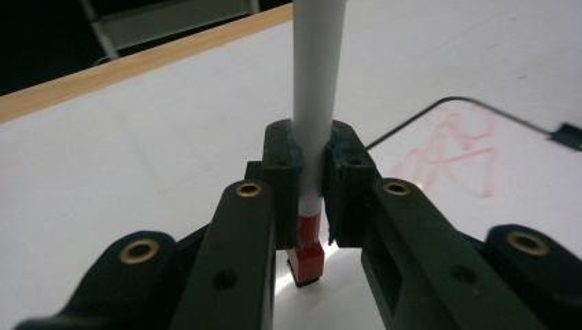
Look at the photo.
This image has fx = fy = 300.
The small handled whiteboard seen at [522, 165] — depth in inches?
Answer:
Approximately 6.6 inches.
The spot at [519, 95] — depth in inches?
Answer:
Approximately 8.6 inches.
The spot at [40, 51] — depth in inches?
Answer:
Approximately 50.8 inches.
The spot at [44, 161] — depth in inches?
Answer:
Approximately 7.8 inches.
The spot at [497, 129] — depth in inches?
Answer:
Approximately 7.5 inches.
